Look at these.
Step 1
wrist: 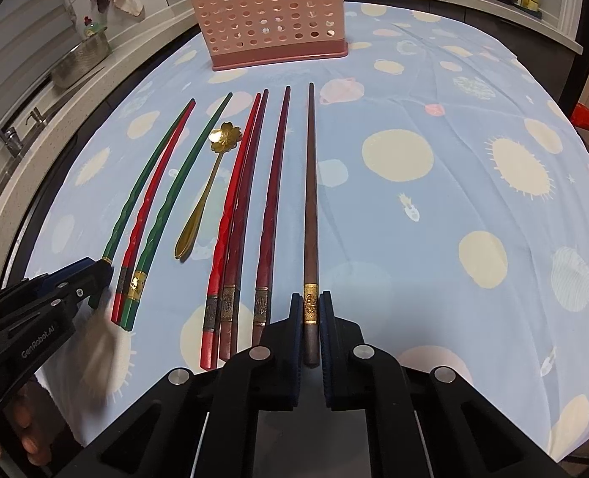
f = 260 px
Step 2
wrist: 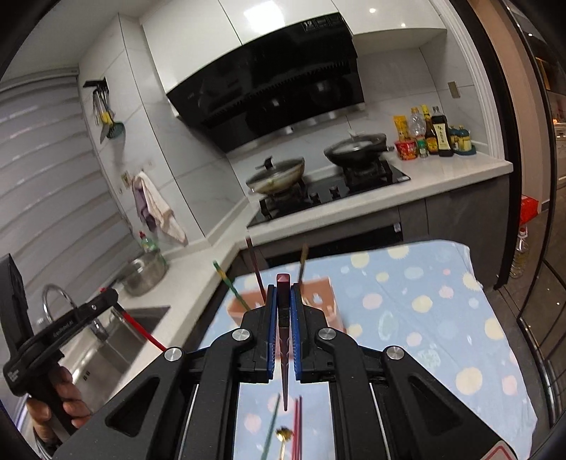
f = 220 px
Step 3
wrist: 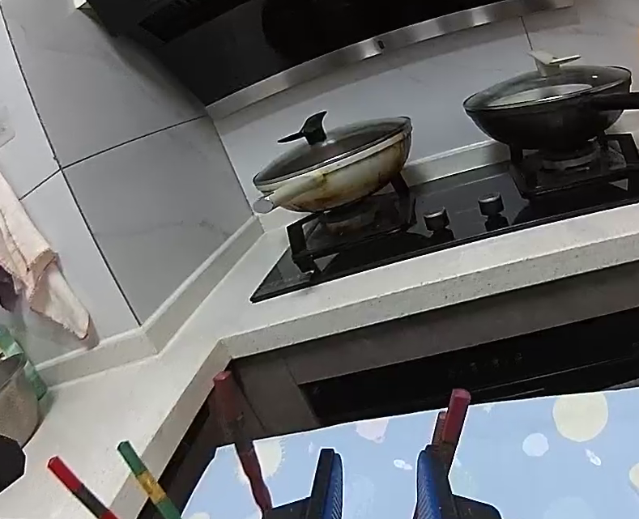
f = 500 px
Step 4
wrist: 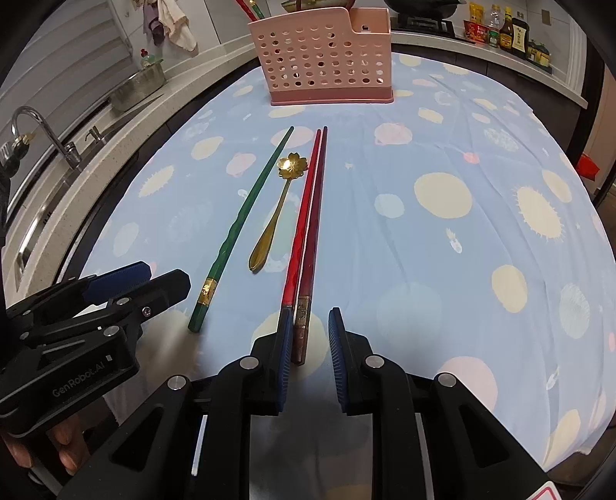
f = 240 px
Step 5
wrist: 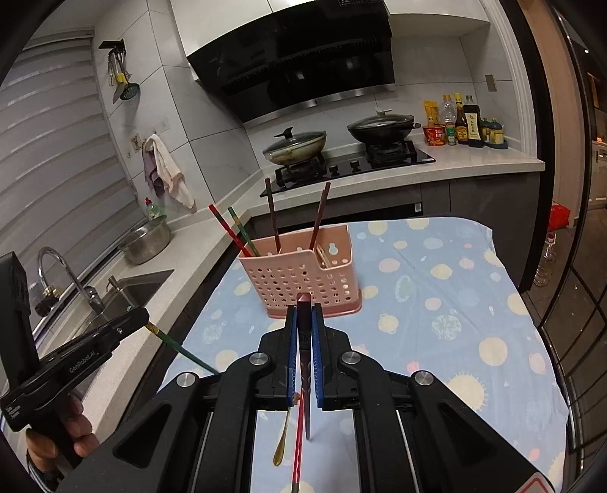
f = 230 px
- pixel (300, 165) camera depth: 108.7 cm
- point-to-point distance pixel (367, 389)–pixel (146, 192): 125.9 cm
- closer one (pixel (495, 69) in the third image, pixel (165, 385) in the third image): pixel (165, 385) in the third image
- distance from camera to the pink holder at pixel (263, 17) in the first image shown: 22.1 cm
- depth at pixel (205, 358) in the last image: 39.9 cm
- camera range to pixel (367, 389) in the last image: 6.1 cm
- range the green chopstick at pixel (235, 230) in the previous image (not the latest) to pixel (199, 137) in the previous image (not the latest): 22.6 cm
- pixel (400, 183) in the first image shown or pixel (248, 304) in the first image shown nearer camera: pixel (248, 304) in the first image shown
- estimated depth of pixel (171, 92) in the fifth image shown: 67.0 cm
